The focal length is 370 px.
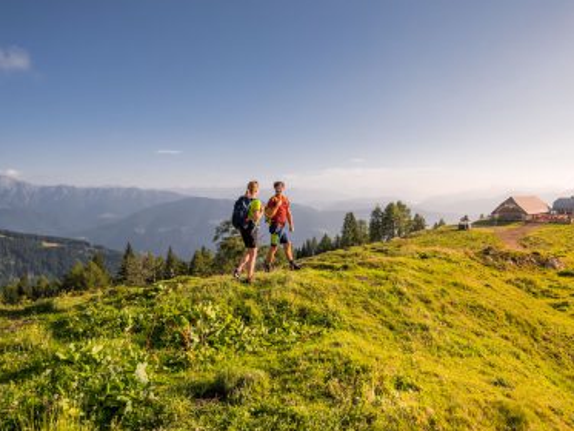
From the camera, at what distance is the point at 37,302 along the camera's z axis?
17.1 metres

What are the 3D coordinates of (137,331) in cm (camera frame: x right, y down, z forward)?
(-403, 325, 1104)

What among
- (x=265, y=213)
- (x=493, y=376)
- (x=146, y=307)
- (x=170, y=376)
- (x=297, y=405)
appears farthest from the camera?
(x=265, y=213)

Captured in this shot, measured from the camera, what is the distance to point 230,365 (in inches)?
350

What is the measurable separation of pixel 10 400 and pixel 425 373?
813 centimetres

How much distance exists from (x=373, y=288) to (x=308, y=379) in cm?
805

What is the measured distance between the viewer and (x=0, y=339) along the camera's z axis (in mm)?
10520

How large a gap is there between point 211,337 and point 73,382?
3.60 meters

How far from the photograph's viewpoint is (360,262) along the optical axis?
19.5 m

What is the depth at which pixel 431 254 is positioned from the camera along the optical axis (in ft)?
88.3

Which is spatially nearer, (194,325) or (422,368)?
(422,368)

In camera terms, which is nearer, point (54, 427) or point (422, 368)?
point (54, 427)

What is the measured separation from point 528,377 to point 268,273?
33.8 ft

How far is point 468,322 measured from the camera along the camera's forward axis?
564 inches

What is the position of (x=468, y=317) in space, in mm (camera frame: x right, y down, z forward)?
(7865, 4433, 14864)

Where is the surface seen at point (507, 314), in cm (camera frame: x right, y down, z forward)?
(1025, 465, 1578)

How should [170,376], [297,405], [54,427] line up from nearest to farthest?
[54,427] → [297,405] → [170,376]

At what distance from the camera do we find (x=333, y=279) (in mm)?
15570

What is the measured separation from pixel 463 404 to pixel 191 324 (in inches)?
290

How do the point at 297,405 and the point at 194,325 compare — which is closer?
the point at 297,405

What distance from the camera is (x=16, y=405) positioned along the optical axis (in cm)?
613

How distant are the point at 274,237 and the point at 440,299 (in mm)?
7921

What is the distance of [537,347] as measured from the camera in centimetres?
1410
